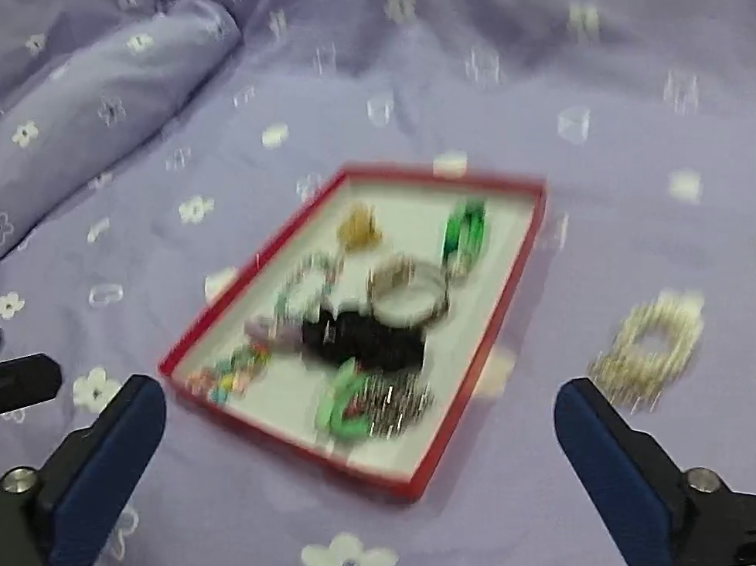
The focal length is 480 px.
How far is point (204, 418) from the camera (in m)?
0.301
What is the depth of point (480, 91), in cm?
53.5
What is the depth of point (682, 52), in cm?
42.4
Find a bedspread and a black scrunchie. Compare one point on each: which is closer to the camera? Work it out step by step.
Bedspread: pixel (69, 109), depth ≈ 60.4 cm
Black scrunchie: pixel (344, 335), depth ≈ 31.5 cm
Depths: 31.5 < 60.4
Closer: black scrunchie
